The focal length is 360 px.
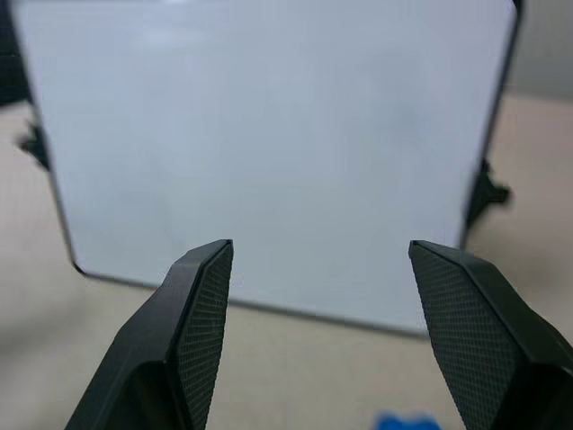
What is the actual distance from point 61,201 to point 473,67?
0.30 meters

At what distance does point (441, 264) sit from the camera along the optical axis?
0.271 ft

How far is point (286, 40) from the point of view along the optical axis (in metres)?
0.20

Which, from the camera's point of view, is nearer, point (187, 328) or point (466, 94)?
point (187, 328)

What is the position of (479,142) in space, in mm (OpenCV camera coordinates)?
(111, -42, 203)

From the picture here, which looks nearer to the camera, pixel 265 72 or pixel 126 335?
pixel 126 335

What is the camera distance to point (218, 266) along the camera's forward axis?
0.271 ft

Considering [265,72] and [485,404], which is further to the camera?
[265,72]

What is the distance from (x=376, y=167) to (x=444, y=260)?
0.14 meters

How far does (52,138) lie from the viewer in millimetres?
259

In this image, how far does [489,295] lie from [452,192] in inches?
6.53

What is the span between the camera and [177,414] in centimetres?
6.2

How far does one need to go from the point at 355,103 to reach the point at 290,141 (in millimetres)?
45

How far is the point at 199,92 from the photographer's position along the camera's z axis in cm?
22.4

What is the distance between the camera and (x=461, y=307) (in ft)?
0.24

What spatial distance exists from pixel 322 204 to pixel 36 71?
0.22 metres

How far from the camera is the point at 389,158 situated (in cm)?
21.5

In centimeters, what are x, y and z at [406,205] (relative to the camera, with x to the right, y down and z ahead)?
(7.6, -0.6, 22.5)

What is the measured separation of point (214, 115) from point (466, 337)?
0.20 m

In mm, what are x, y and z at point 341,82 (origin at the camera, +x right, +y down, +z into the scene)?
(31, -76, 204)

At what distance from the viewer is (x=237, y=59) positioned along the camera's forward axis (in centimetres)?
21.2
